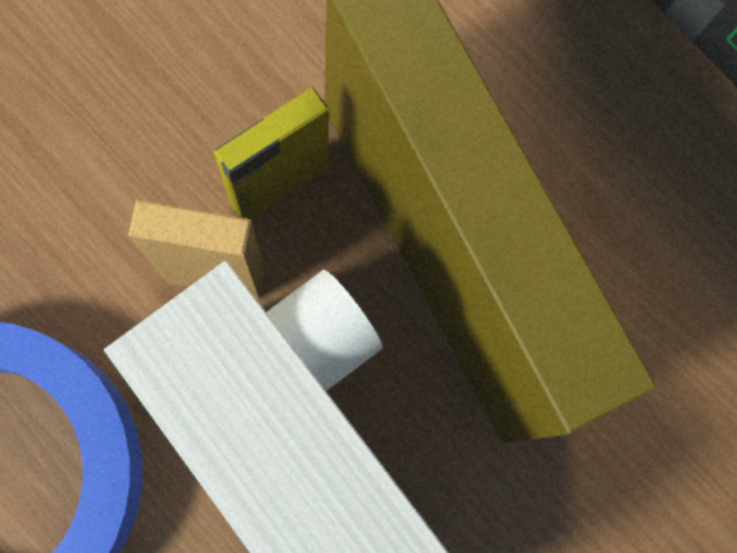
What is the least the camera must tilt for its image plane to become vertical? roughly 78 deg
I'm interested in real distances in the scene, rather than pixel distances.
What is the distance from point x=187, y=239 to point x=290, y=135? roughly 5 centimeters
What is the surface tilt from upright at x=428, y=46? roughly 90 deg
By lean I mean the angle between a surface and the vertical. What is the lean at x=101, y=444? roughly 90 deg
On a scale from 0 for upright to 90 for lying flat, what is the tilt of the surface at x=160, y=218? roughly 90 deg
